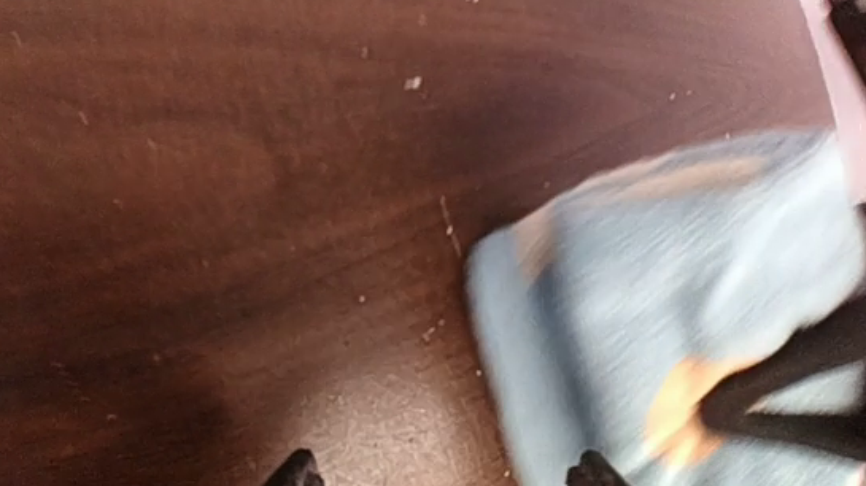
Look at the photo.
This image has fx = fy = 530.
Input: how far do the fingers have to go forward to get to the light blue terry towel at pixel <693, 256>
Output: 3.5 cm
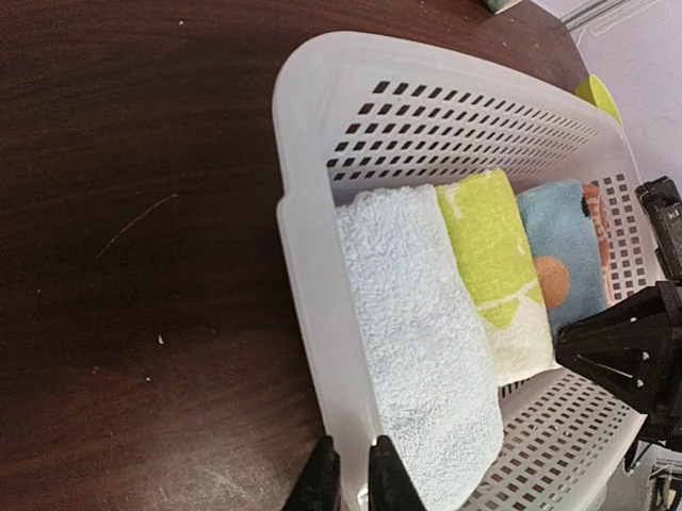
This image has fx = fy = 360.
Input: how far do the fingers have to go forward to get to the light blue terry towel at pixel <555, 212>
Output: 15.0 cm
